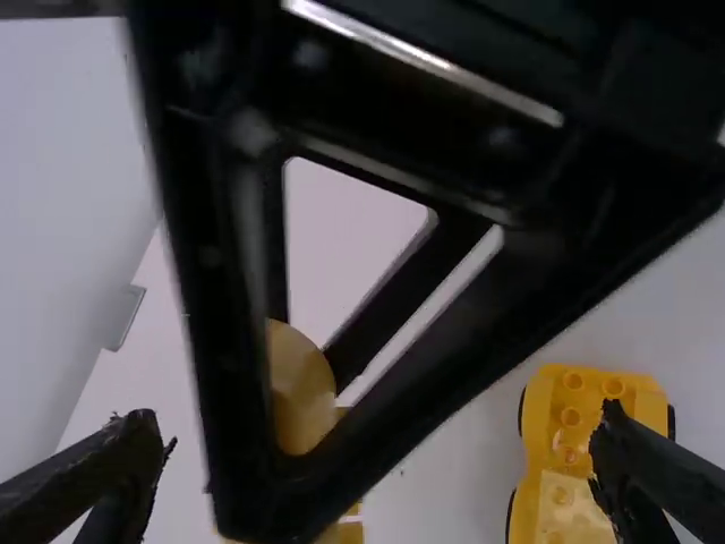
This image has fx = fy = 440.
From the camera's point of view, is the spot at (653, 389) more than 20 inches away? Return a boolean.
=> false
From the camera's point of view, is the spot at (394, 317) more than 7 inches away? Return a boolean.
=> false
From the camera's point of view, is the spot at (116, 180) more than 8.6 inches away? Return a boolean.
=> true
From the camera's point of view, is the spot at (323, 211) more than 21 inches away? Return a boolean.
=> false
